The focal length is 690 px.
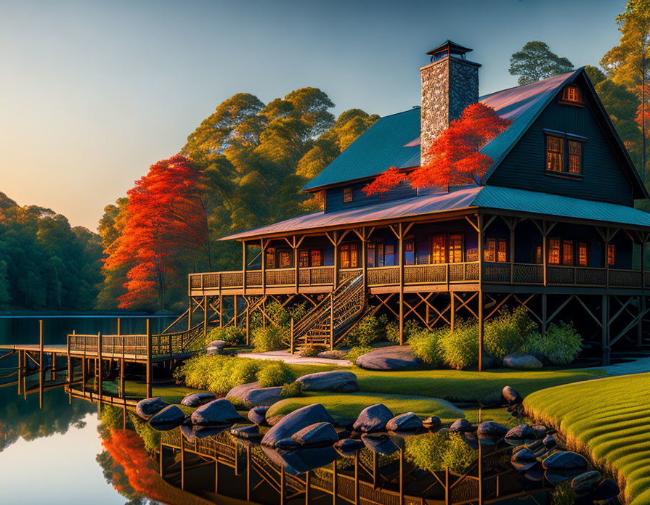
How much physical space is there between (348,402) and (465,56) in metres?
19.4

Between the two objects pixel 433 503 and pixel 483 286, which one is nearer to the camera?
pixel 433 503

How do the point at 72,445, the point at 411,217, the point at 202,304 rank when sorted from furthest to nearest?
1. the point at 202,304
2. the point at 411,217
3. the point at 72,445

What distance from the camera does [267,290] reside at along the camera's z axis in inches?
1410

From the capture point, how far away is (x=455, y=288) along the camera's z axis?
86.8 ft

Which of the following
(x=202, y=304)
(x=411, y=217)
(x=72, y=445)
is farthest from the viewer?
(x=202, y=304)

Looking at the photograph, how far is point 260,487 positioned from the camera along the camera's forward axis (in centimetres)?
1521

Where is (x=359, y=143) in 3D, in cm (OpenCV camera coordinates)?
(207, -663, 4188)

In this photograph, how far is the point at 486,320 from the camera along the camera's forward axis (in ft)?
92.5

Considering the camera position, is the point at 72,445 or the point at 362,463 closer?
the point at 362,463

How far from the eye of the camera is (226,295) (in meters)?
38.2

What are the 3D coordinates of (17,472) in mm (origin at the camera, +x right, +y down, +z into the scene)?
(-8455, 6061, 19558)

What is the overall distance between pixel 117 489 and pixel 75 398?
15749 mm

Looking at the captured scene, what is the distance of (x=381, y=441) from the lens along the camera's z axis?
18.5 meters

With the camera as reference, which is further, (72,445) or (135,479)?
(72,445)

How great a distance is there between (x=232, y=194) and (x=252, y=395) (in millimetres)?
45682

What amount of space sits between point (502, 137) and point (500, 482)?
20669 mm

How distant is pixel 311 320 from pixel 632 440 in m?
18.5

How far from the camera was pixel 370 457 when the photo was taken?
1688cm

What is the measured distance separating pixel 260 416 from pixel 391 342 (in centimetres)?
897

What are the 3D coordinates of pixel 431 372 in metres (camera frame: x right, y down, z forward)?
(3.76, 4.22, 24.52)

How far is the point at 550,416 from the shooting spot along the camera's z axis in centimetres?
1819

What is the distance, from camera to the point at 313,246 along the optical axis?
4016 centimetres
